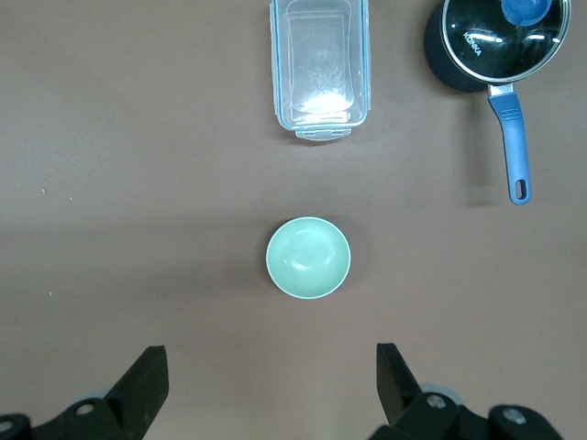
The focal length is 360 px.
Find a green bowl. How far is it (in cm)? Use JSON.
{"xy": [308, 251], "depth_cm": 60.2}
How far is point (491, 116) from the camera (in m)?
0.575
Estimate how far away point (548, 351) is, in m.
0.628
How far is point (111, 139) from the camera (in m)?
0.589
